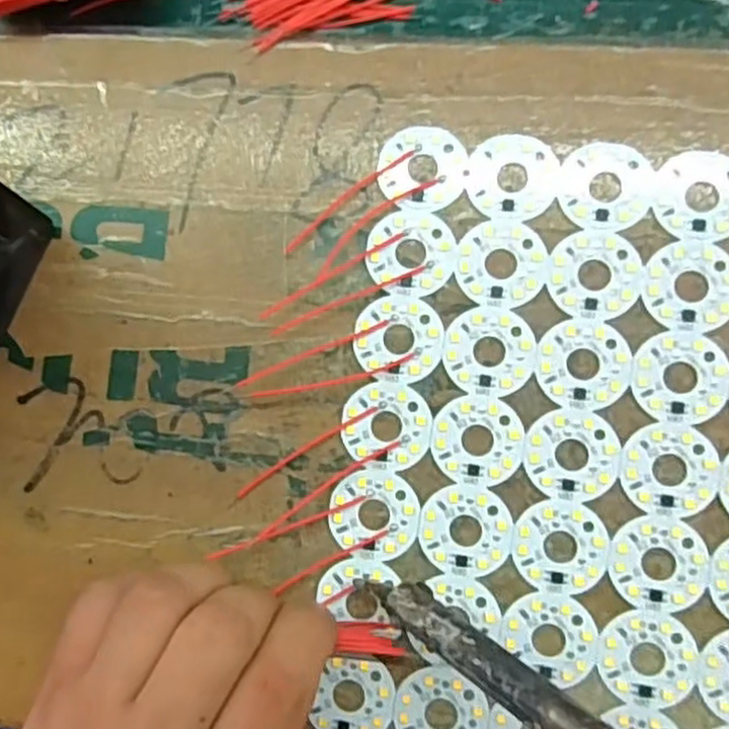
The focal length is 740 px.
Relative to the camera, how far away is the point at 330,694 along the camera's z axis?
25.7 centimetres

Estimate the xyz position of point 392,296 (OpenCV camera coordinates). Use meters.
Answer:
(0.008, -0.024, 0.267)

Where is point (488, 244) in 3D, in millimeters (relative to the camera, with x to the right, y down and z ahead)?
(41, -42, 270)

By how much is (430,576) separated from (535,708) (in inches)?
2.54

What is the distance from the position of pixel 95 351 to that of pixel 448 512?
0.138 m

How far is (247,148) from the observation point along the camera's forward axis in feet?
0.884

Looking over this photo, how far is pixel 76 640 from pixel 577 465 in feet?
0.565

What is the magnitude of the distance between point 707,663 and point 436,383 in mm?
123

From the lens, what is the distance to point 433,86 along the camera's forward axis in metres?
0.274

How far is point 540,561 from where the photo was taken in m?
0.263

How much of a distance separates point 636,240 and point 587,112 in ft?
0.157

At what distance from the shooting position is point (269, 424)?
0.864 feet

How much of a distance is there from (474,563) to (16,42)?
0.259 metres

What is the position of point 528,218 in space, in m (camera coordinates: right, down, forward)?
(0.054, -0.051, 0.271)

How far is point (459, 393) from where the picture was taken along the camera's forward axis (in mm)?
266

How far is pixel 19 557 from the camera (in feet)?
0.837

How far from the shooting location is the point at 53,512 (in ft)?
0.845

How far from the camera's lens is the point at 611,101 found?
0.276 metres
